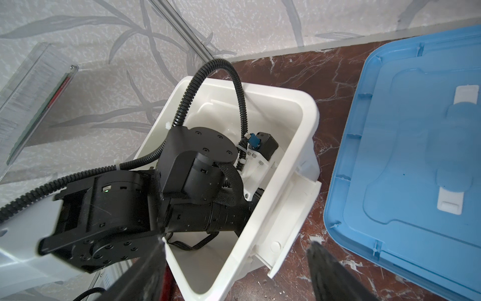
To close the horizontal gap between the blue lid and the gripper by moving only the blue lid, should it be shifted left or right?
Left

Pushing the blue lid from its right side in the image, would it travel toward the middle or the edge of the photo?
The middle

